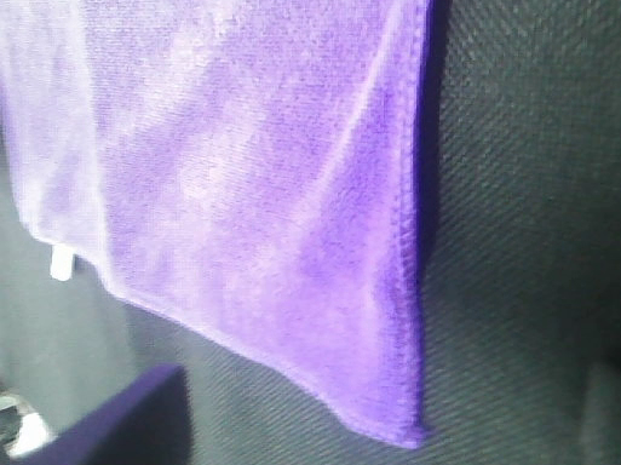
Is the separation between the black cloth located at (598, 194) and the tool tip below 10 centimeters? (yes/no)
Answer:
yes
